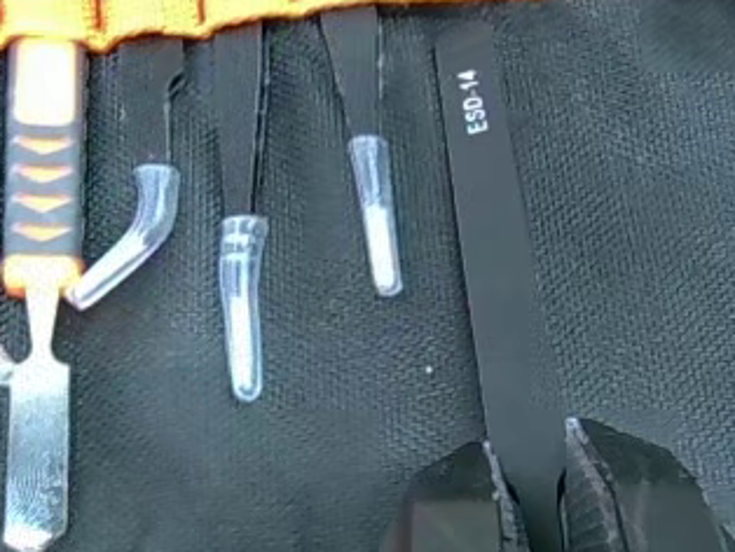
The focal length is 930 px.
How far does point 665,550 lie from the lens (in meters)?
0.067

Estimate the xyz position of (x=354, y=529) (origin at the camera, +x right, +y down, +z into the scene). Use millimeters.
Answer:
(-1, 29, 105)

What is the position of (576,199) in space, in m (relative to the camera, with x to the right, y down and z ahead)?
(0.028, -0.010, 0.122)

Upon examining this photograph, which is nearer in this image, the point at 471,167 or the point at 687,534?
the point at 687,534

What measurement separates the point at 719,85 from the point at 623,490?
7.8cm

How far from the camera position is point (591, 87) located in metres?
0.131

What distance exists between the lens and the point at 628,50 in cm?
13.4

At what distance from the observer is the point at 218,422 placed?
0.367 feet

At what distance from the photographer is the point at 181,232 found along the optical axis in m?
0.122

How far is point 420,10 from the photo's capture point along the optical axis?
0.450 feet

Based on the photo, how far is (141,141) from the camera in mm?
128

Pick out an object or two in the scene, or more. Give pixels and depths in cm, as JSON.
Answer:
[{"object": "tweezers", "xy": [492, 256], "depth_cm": 11.7}, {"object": "orange-and-black ribbed grip", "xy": [43, 162], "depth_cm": 12.4}]

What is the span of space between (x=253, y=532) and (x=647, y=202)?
0.066 meters

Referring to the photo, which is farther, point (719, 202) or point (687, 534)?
point (719, 202)

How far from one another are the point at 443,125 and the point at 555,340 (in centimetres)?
3.5

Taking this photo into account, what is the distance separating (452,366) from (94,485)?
4.4 centimetres

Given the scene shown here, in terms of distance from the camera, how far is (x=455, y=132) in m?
0.126
